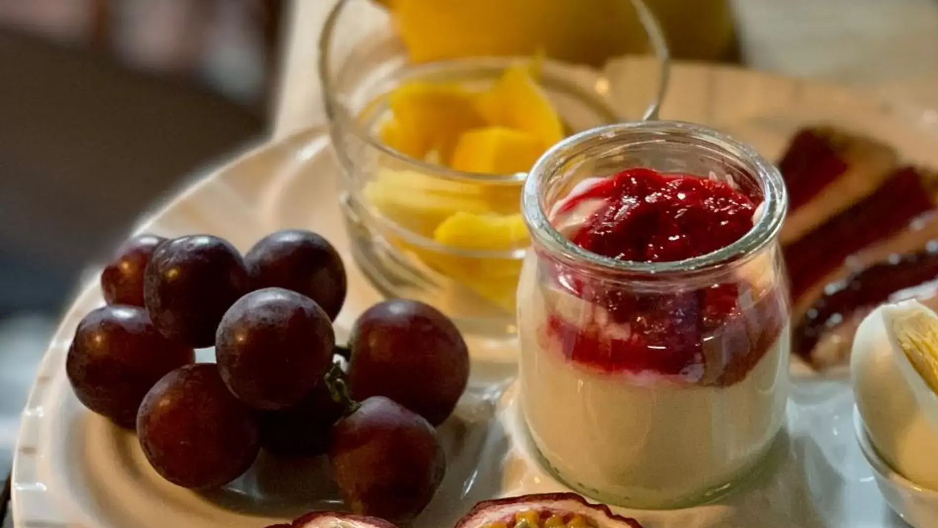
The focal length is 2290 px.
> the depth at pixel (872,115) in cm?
61.7 cm
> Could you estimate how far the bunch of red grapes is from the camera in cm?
49.6 cm
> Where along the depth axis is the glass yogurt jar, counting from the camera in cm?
49.5 cm
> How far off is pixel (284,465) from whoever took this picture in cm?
52.3 cm
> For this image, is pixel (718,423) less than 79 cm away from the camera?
yes
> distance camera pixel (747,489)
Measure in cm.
52.0 cm
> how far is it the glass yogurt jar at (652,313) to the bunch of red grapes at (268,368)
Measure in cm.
8.4 cm
